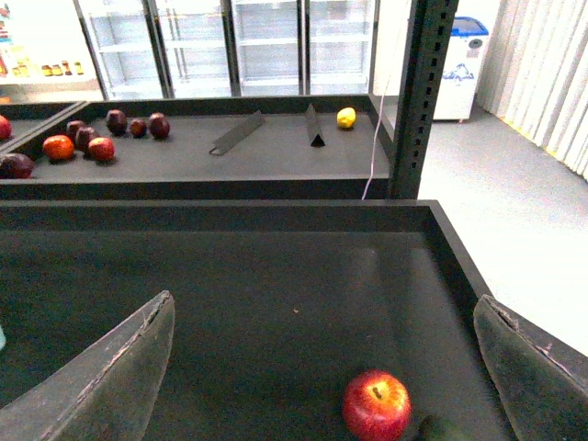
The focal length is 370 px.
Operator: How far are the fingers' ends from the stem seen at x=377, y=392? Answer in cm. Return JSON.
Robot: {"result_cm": 38.2}
